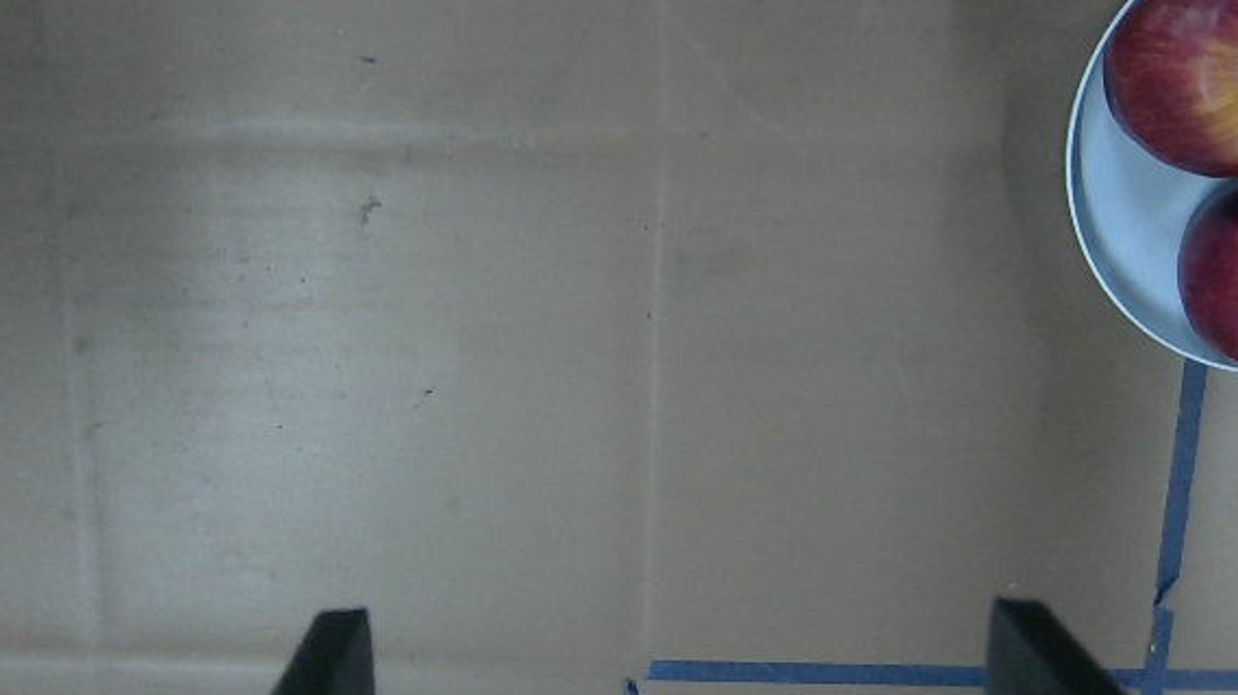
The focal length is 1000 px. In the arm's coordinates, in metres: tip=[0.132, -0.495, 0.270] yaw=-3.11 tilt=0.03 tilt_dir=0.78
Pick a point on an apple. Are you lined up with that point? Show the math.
Apple: pixel (1195, 64)
Where the gripper would land: (642, 332)
Error right in the picture ≈ 0.188 m
Error up in the picture ≈ 0.104 m
Picture right, in the arm's axes = (cos(yaw), sin(yaw)) = (cos(-3.11), sin(-3.11)) = (-1.000, -0.032)
Picture up, in the arm's axes = (-sin(yaw), cos(yaw)) = (0.032, -1.000)
Move = error right × picture right + error up × picture up = 0.188 × (-1.000, -0.032) + 0.104 × (0.032, -1.000) = (-0.185, -0.110) m
Target = tip + move = (0.132, -0.495) + (-0.185, -0.110) = (-0.053, -0.605) m
Distance to move = √((-0.185)² + (-0.110)²) = 0.215 m
Lined up (within 0.02 m)? 0.215 ≥ 0.02, so no
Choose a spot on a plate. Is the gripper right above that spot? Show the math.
Plate: pixel (1132, 205)
Where the gripper would land: (642, 332)
Error right in the picture ≈ 0.202 m
Error up in the picture ≈ 0.052 m
Picture right, in the arm's axes = (cos(yaw), sin(yaw)) = (cos(-3.11), sin(-3.11)) = (-1.000, -0.032)
Picture up, in the arm's axes = (-sin(yaw), cos(yaw)) = (0.032, -1.000)
Move = error right × picture right + error up × picture up = 0.202 × (-1.000, -0.032) + 0.052 × (0.032, -1.000) = (-0.200, -0.058) m
Target = tip + move = (0.132, -0.495) + (-0.200, -0.058) = (-0.068, -0.553) m
Distance to move = √((-0.200)² + (-0.058)²) = 0.208 m
Lined up (within 0.02 m)? 0.208 ≥ 0.02, so no
